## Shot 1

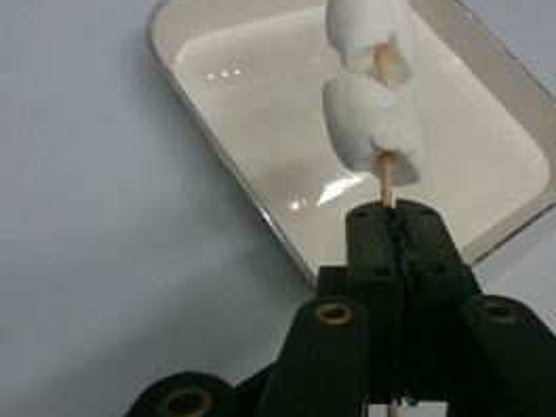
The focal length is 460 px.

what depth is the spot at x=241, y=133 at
about 18.3 centimetres

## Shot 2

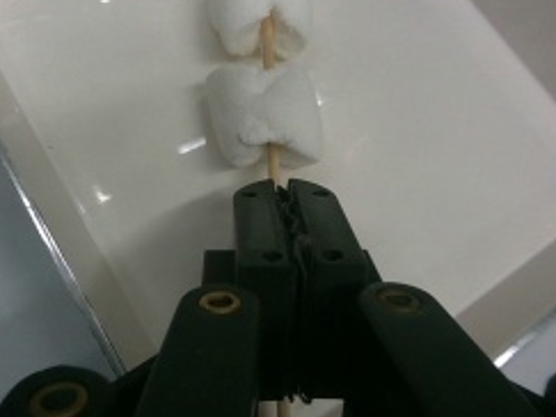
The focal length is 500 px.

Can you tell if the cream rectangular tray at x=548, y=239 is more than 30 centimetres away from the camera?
no

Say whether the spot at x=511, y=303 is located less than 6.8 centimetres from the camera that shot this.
no

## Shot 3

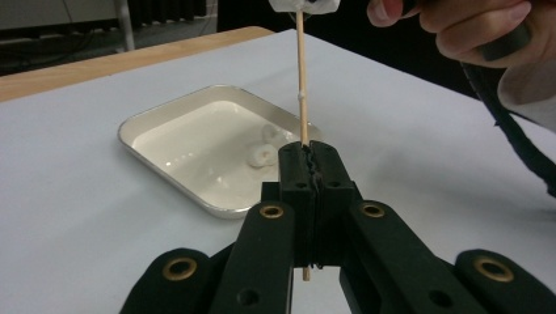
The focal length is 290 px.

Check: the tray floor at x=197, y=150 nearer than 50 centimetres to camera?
yes

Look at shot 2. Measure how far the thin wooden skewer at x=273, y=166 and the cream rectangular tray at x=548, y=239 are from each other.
about 7.9 centimetres

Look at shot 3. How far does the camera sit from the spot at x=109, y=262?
about 17.8 centimetres

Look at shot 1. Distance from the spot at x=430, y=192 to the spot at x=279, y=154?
about 6.4 centimetres

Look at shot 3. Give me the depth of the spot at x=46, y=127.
about 26.2 centimetres

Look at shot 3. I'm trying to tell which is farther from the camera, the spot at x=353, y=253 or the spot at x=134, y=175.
the spot at x=134, y=175

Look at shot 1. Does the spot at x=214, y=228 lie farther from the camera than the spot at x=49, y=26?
no

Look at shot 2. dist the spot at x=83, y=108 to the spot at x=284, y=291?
about 7.6 centimetres

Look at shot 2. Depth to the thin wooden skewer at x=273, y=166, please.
about 11.0 centimetres

